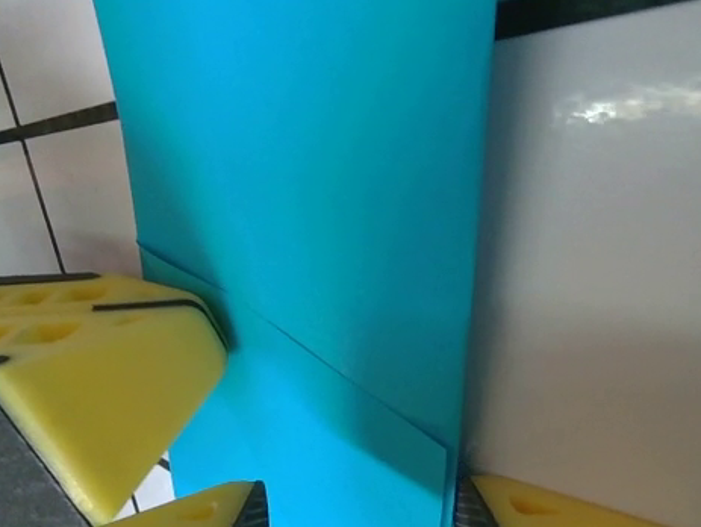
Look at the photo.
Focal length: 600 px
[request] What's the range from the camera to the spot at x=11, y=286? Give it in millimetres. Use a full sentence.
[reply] In this image, the depth of the spot at x=11, y=286 is roughly 139 mm.
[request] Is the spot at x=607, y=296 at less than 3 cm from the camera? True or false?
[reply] false
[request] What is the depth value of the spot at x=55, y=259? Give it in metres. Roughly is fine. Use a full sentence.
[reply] The spot at x=55, y=259 appears at a camera distance of 0.19 m.
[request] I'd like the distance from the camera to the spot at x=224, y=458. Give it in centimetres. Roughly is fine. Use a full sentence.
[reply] Looking through the camera, the spot at x=224, y=458 is about 15 cm away.
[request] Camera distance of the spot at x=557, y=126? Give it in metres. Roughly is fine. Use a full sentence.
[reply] The spot at x=557, y=126 is at a depth of 0.07 m.
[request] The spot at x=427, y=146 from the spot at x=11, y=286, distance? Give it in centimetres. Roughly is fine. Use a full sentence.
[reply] A straight line from the spot at x=427, y=146 to the spot at x=11, y=286 would be 11 cm long.
